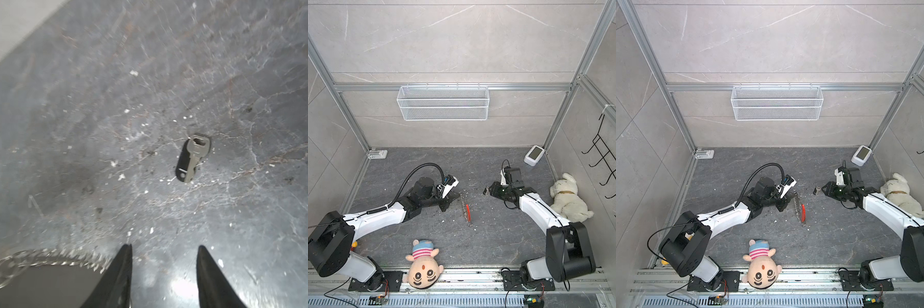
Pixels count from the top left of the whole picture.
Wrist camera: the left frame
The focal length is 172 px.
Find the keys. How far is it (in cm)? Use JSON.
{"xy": [192, 158], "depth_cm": 19.6}
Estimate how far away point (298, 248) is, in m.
0.148
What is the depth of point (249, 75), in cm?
17.8
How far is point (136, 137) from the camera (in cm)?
24.2
